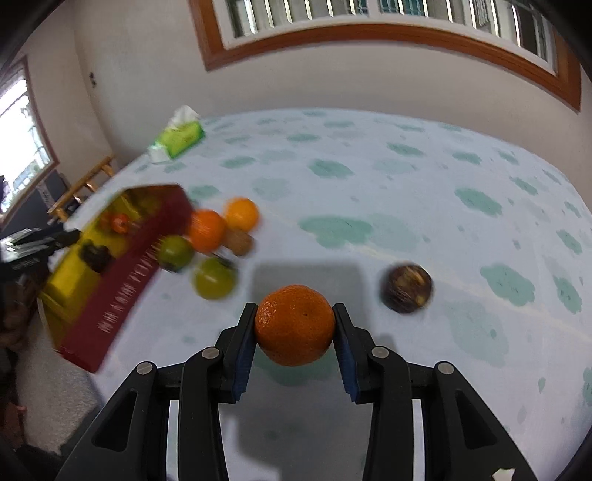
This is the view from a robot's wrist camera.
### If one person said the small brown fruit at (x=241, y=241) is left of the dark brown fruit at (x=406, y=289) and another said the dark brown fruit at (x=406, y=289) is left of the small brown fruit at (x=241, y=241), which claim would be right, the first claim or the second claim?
the first claim

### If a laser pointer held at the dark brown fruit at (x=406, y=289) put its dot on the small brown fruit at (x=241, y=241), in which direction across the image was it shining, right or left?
left

